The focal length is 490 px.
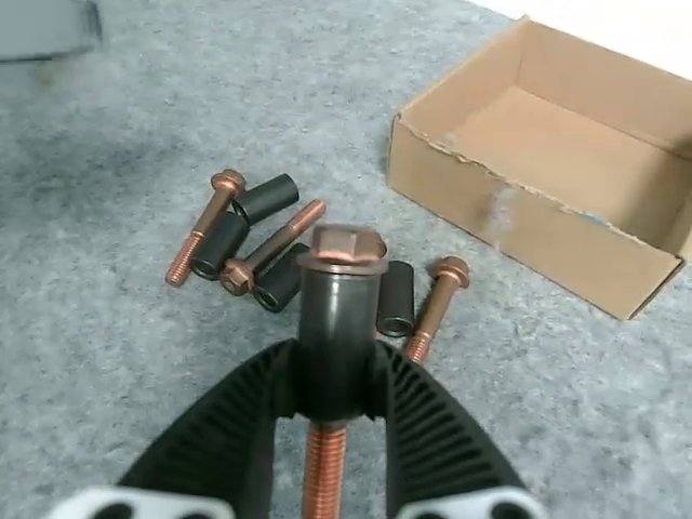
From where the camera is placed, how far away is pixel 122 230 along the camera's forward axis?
0.266m

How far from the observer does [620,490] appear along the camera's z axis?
0.195 m

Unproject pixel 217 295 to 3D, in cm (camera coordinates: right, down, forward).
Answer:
(-7.1, 1.8, 24.4)

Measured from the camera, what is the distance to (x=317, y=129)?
0.328 metres

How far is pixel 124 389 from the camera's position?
0.697 ft

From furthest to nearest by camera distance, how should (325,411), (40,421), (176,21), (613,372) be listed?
(176,21) → (613,372) → (40,421) → (325,411)

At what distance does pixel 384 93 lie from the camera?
1.170 feet

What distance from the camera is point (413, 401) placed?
102 millimetres

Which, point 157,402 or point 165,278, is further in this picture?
point 165,278

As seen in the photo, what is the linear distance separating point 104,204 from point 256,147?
9.6cm

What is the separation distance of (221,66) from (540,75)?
232 millimetres

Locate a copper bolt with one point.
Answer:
(341, 252)

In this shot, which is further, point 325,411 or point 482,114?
point 482,114

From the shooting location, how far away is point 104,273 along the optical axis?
24.9 centimetres

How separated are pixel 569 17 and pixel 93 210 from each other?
0.387 meters

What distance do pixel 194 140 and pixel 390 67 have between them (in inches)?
6.37

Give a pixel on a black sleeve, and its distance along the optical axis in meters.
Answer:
(337, 325), 0.112 meters

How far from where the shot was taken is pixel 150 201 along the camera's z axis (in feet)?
0.921

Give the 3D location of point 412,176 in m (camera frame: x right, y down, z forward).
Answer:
(0.030, -0.047, 0.274)
